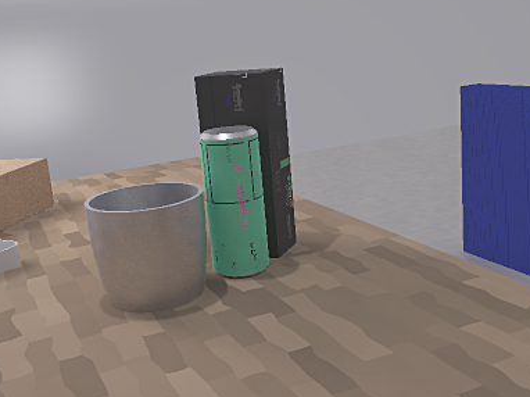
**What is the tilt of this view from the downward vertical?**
Around 76 deg

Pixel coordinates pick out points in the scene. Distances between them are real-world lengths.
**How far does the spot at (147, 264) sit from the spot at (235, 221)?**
Around 95 mm

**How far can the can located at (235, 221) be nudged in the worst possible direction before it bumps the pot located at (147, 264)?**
Around 8 mm

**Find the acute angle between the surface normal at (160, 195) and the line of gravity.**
Around 89 deg

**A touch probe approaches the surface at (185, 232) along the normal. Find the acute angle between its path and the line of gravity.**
Around 88 deg

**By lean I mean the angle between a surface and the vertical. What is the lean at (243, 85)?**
Around 0 deg

